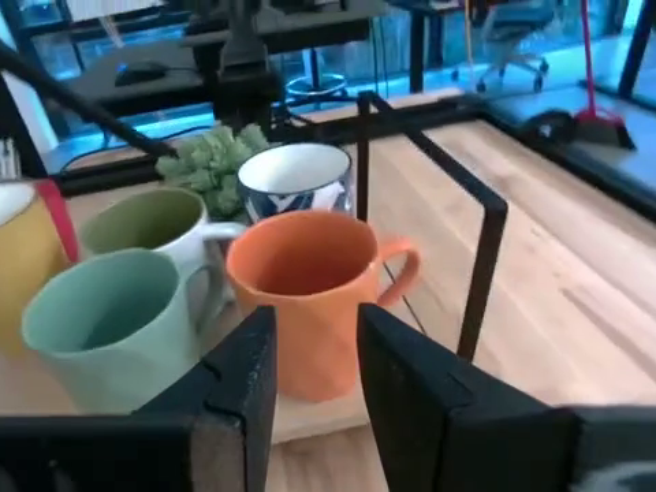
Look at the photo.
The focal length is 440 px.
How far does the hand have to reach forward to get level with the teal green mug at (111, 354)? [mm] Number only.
84
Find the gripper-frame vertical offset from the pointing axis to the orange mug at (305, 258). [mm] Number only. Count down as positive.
57
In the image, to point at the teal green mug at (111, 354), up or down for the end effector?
down
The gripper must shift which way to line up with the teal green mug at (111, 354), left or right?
left
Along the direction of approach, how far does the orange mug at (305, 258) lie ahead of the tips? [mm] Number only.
178
